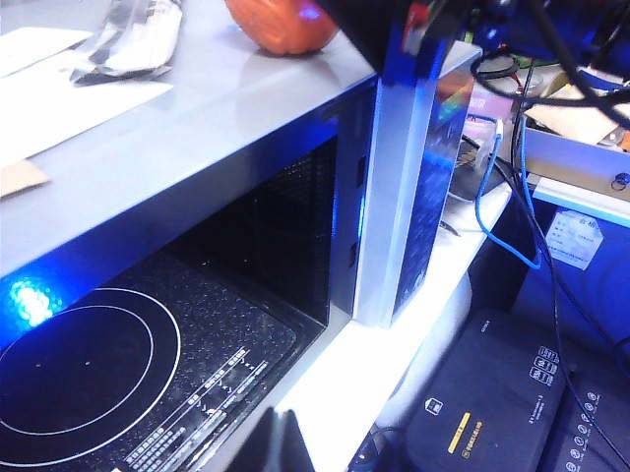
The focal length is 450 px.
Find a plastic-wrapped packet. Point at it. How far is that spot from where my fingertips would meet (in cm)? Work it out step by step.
Where the fingertips would meet: pixel (279, 415), depth ≈ 9.5 cm
Plastic-wrapped packet: pixel (134, 43), depth ≈ 25.3 cm
Ahead = object depth − fingertip depth = 25.3 − 9.5 = 15.8 cm
Right of the fingertips ≈ -9.7 cm
Down from the fingertips ≈ -14.7 cm
Total distance = √(ahead² + right² + down²) = √(15.8² + (-9.7)² + (-14.7)²) = 23.7 cm
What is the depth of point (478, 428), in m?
0.63
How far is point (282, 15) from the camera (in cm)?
23.9
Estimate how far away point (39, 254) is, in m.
0.13
